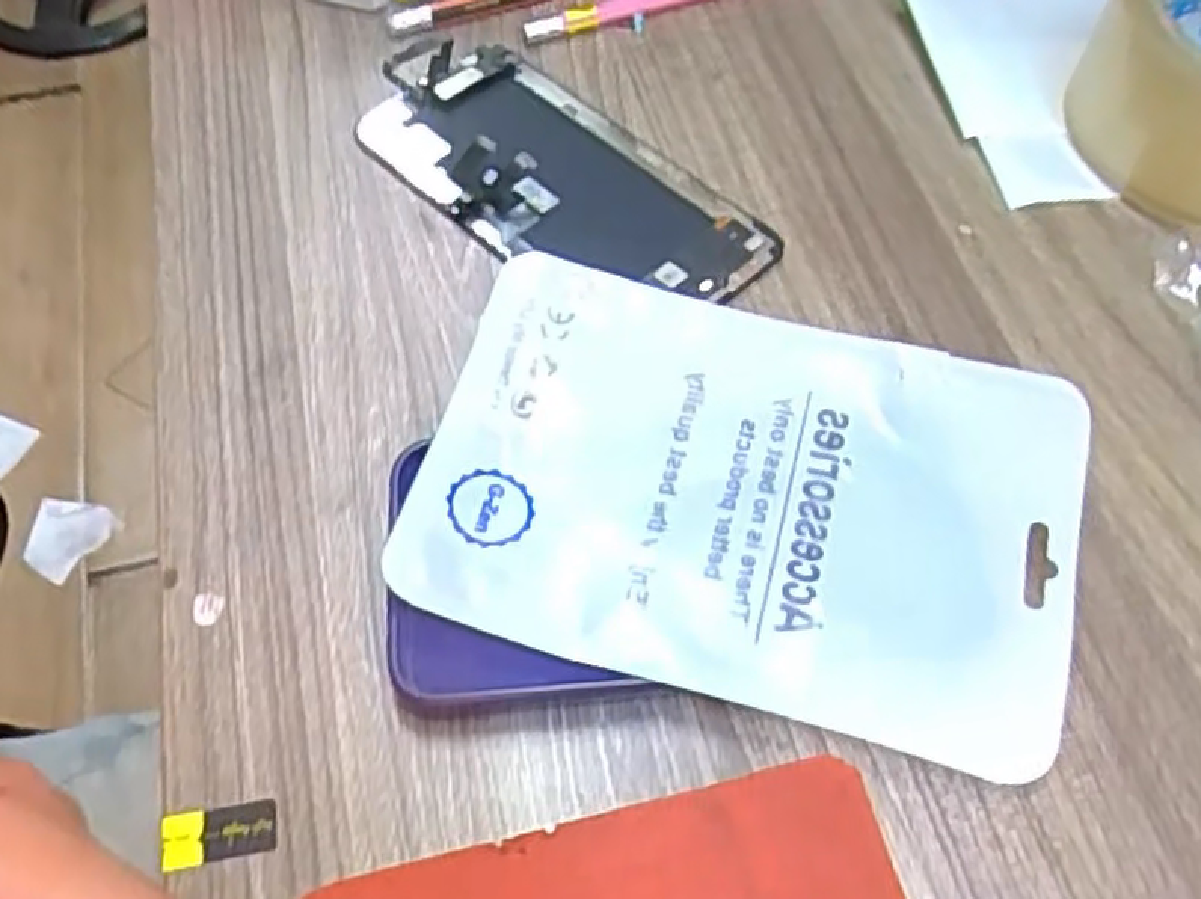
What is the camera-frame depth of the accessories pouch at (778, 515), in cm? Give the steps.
Edge pixels: (444, 408), (1077, 591)
True size across the view ~ 16.4 cm
Apparent size = sqrt((1077 - 444)**2 + (591 - 408)**2) = 659 px
Focal length ~ 1090 px
Distance from the camera = focal length * true size / apparent size = 1090 * 16.4 / 659 = 27.1 cm
